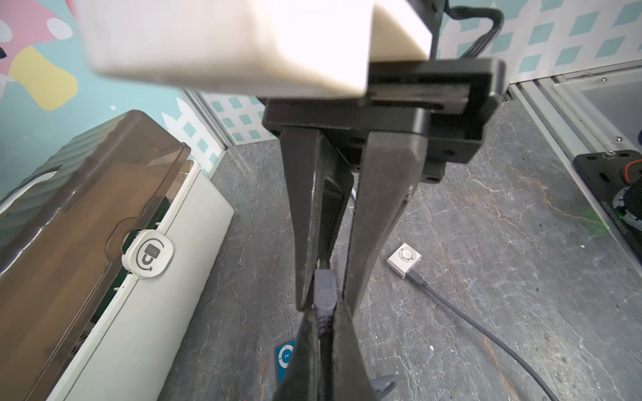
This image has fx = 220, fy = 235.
Q: The point at (x=494, y=343) closer than the point at (x=320, y=316)? (yes/no)
A: No
Q: The point at (x=494, y=343) to the point at (x=149, y=181), how far? [cm] Round it.
A: The 3D distance between the point at (x=494, y=343) and the point at (x=149, y=181) comes to 46 cm.
Q: How much farther from the camera is the point at (x=215, y=177) than the point at (x=149, y=181)? [cm] Round it.
A: The distance from the camera to the point at (x=215, y=177) exceeds that to the point at (x=149, y=181) by 27 cm.
Q: Quick one: depth of the point at (x=508, y=261)? [cm] Round it.
A: In this image, the depth of the point at (x=508, y=261) is roughly 29 cm.
